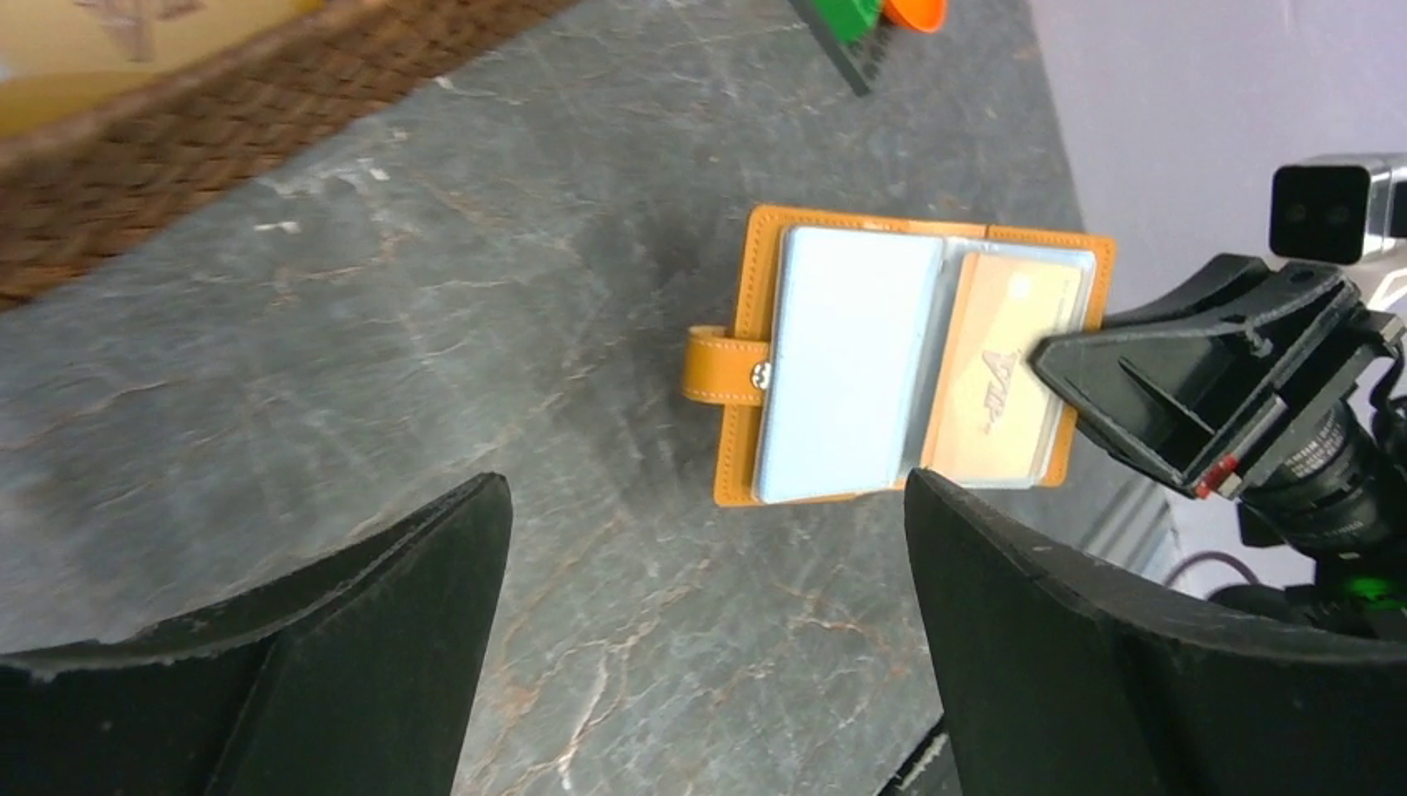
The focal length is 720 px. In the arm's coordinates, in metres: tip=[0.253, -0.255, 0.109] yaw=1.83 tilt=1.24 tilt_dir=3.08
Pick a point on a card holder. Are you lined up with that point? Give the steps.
Card holder: at (730, 349)
Where the gripper would land if lowered straight down: (491, 518)
Gap right in the image ≈ 0.049 m
Gap up in the image ≈ 0.051 m
Image right, in the arm's axes = (cos(yaw), sin(yaw)) = (cos(1.83), sin(1.83)) = (-0.256, 0.967)
Image up, in the arm's axes = (-sin(yaw), cos(yaw)) = (-0.967, -0.256)
Move = gap right · image right + gap up · image up = 0.049 · (-0.256, 0.967) + 0.051 · (-0.967, -0.256) = (-0.062, 0.034) m
Target = tip + move = (0.253, -0.255) + (-0.062, 0.034) = (0.191, -0.221) m
Distance to move = √((-0.062)² + 0.034²) = 0.071 m
Lined up (within 0.02 m)? 0.071 ≥ 0.02, so no
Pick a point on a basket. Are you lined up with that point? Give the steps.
Basket: at (115, 169)
Where the gripper would land if lowered straight down: (491, 518)
Gap right in the image ≈ -0.102 m
Gap up in the image ≈ 0.053 m
Image right, in the arm's axes = (cos(yaw), sin(yaw)) = (cos(1.83), sin(1.83)) = (-0.256, 0.967)
Image up, in the arm's axes = (-sin(yaw), cos(yaw)) = (-0.967, -0.256)
Move = gap right · image right + gap up · image up = -0.102 · (-0.256, 0.967) + 0.053 · (-0.967, -0.256) = (-0.025, -0.112) m
Target = tip + move = (0.253, -0.255) + (-0.025, -0.112) = (0.228, -0.367) m
Distance to move = √((-0.025)² + (-0.112)²) = 0.115 m
Lined up (within 0.02 m)? 0.115 ≥ 0.02, so no
